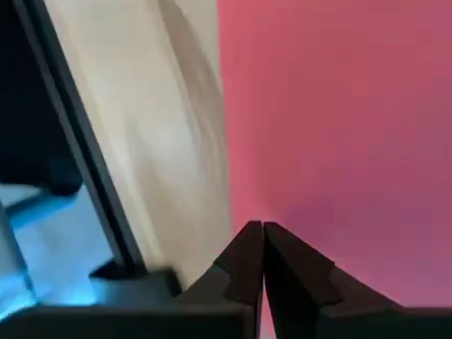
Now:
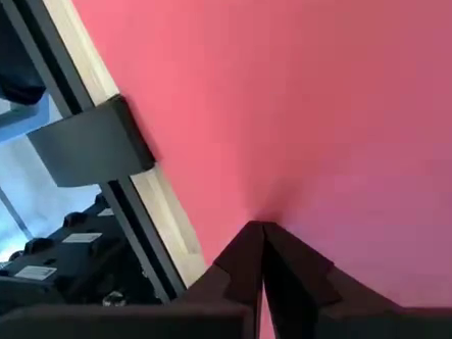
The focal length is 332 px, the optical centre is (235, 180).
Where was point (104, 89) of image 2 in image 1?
[157, 260]
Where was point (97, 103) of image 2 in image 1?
[149, 267]
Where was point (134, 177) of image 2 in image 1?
hidden
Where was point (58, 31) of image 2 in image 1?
[128, 218]
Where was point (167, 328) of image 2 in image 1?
on the gripper
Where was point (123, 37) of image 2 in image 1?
[177, 235]
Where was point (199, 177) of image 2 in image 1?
hidden
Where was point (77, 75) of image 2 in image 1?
[137, 246]
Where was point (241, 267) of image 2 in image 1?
on the gripper
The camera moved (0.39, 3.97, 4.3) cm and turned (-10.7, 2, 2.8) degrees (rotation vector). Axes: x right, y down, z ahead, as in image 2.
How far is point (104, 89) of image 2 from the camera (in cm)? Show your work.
In image 1: (157, 260)
Lens distortion: small
With the camera's turn undone = (157, 260) rotated by (10.7, -2, -2.8) degrees = (149, 201)
Parallax in y = 201 - 89 = 112 px
Pixels from centre = 201 - 180 = 21 px
Depth = (focal length · move down - pixels from centre · move ahead) / parallax = (332 · 3.97 - 21 · 4.3) / 112 = (1318.04 - 90.3) / 112 = 1227.74 / 112 = 11.0 cm
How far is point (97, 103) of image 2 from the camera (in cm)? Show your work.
In image 1: (149, 267)
Lens distortion: small
With the camera's turn undone = (149, 267) rotated by (10.7, -2, -2.8) degrees = (142, 208)
Parallax in y = 208 - 103 = 105 px
Pixels from centre = 208 - 180 = 28 px
Depth = (focal length · move down - pixels from centre · move ahead) / parallax = (332 · 3.97 - 28 · 4.3) / 105 = (1318.04 - 120.4) / 105 = 1197.64 / 105 = 11.4 cm
